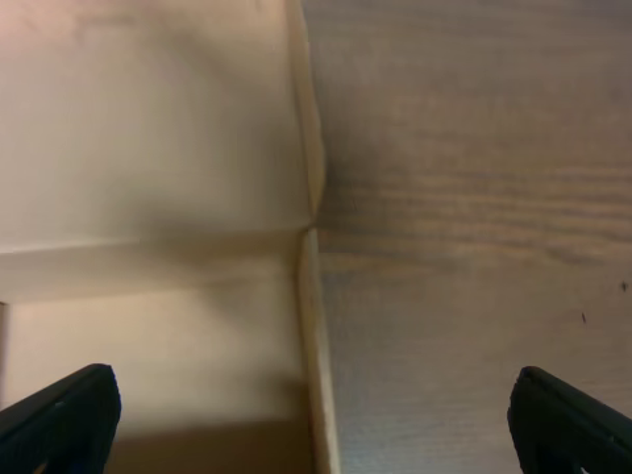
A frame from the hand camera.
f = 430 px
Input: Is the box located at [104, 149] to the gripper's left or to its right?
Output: From the hand's current position, the box located at [104, 149] is to the left.
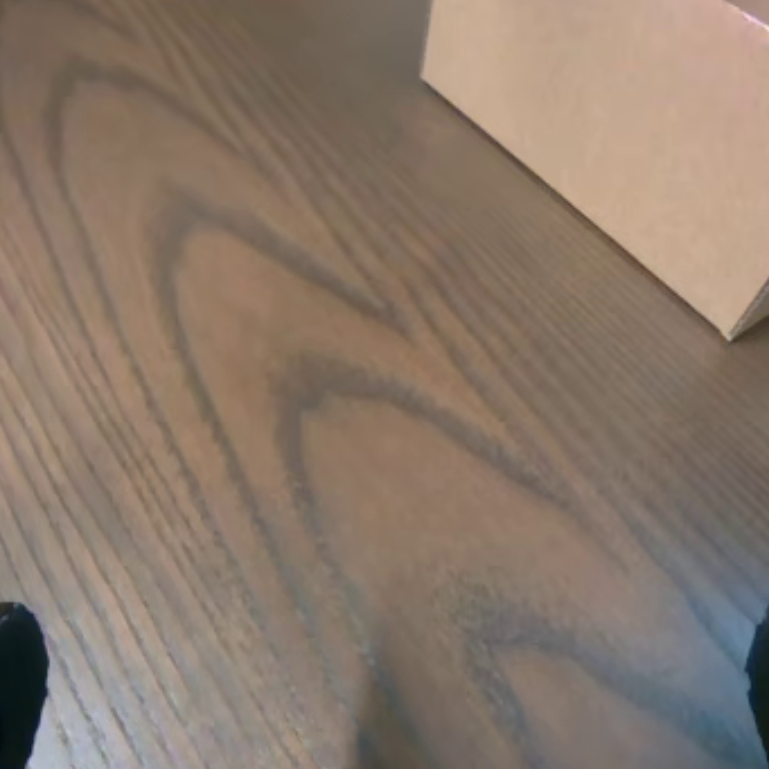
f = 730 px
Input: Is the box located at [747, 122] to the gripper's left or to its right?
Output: From the hand's current position, the box located at [747, 122] is to the right.
